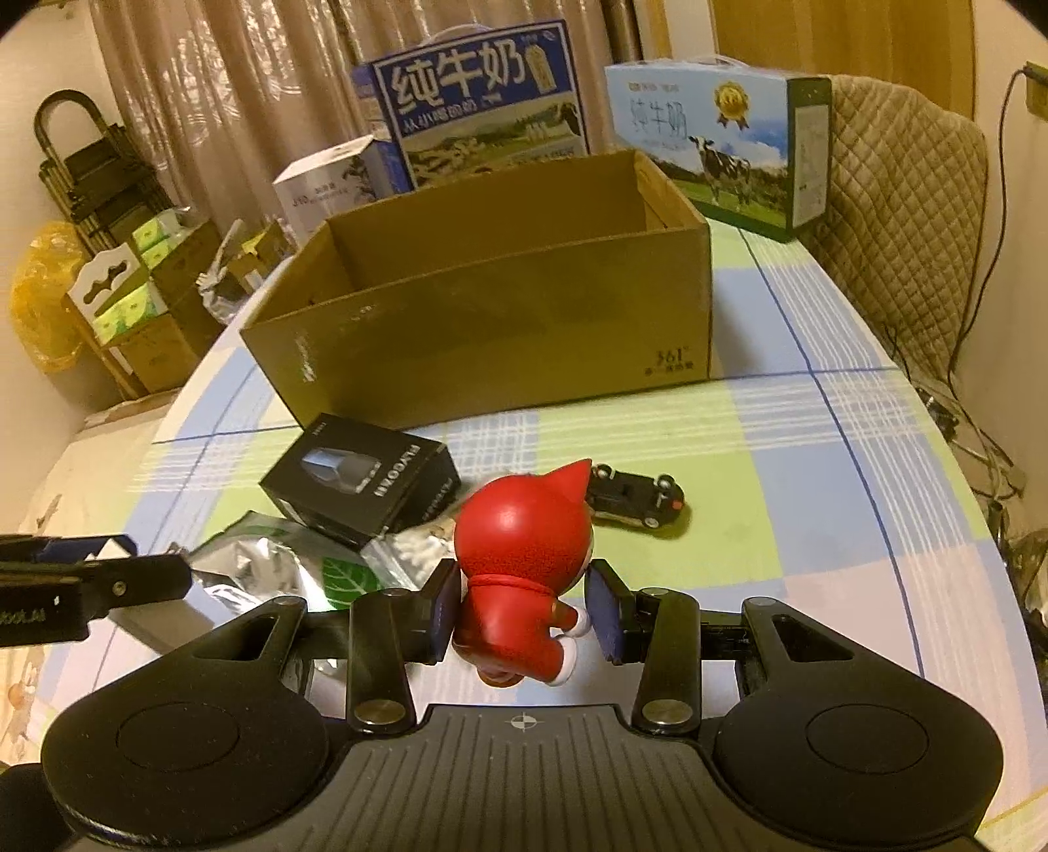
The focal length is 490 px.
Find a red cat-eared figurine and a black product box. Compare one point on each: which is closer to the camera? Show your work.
Red cat-eared figurine: pixel (522, 533), depth ≈ 12.8 cm
Black product box: pixel (351, 480), depth ≈ 30.2 cm
Comparison: 12.8 < 30.2
Answer: red cat-eared figurine
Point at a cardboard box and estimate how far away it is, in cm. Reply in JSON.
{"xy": [555, 279], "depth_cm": 29.1}
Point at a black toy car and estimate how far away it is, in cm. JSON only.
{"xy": [616, 495], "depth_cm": 28.2}
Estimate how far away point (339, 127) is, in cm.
130.2
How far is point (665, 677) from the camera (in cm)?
6.6
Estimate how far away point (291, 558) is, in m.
0.264
